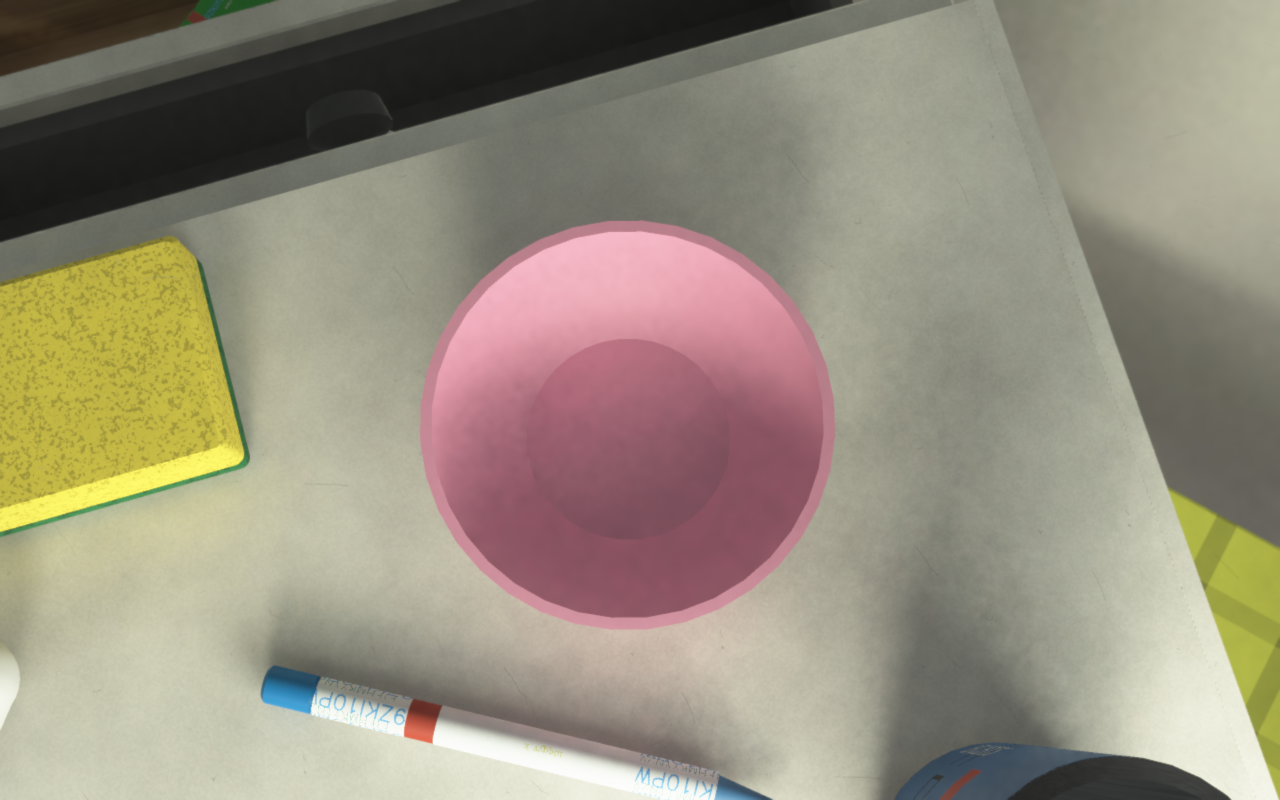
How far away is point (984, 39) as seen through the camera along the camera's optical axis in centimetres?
47.3

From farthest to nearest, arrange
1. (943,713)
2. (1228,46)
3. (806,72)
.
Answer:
1. (1228,46)
2. (806,72)
3. (943,713)

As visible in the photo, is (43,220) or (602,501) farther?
(43,220)

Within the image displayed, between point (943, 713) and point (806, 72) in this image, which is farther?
point (806, 72)

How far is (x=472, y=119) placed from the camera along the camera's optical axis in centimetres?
47.6

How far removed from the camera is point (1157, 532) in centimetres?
44.6

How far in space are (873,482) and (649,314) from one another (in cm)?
7.7

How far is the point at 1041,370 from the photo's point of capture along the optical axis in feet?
1.49

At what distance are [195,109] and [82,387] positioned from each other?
20.1 centimetres

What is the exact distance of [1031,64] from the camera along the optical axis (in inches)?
35.78

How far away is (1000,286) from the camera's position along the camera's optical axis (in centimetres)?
45.9

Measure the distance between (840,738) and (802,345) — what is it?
106 mm

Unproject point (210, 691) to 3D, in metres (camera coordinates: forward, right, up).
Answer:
(0.439, -0.116, -0.078)

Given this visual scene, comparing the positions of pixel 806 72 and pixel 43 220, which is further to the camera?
pixel 43 220

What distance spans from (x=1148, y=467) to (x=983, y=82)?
119 millimetres

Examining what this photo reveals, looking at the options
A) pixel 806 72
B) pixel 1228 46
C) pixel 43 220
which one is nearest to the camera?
pixel 806 72

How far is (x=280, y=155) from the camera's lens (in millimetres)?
651

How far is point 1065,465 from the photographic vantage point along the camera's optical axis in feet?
1.48

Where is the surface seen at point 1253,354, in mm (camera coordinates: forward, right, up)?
(1119, 421, 31)

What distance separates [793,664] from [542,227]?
14.1 centimetres

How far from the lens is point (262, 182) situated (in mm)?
473

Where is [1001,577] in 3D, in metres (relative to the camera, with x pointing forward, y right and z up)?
(0.444, 0.098, -0.048)

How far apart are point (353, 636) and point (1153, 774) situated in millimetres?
217
